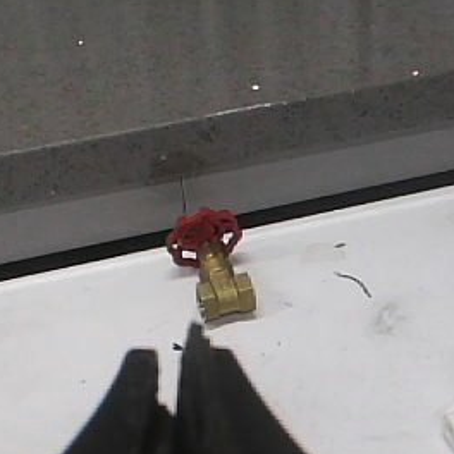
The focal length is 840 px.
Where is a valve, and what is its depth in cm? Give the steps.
Pixel: (203, 238)
Edges: (198, 211), (220, 316)
Size in pixels = √((220 − 198)² + (316 − 211)²) = 107 px
Physical size ≈ 7.2 cm
Depth = focal length × physical size / size in pixels = 840 × 7.2 / 107 = 56.5 cm
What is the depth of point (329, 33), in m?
0.670
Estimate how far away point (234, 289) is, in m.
0.519
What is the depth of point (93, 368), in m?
0.504
